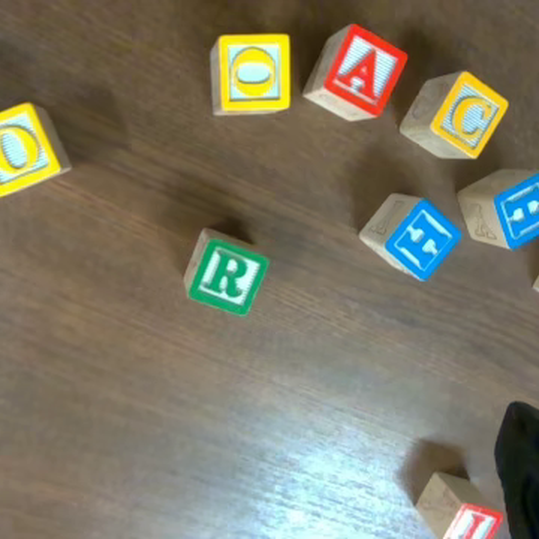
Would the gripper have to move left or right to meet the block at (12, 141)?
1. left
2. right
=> 1.
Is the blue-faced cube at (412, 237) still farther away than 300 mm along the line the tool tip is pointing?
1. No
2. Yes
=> 1.
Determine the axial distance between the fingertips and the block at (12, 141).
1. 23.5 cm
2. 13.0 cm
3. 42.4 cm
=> 2.
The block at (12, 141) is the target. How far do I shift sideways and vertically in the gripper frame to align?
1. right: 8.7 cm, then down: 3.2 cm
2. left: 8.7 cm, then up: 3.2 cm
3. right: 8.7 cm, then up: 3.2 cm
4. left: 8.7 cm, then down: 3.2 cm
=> 2.
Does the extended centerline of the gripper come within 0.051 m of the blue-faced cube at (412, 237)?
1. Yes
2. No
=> 2.
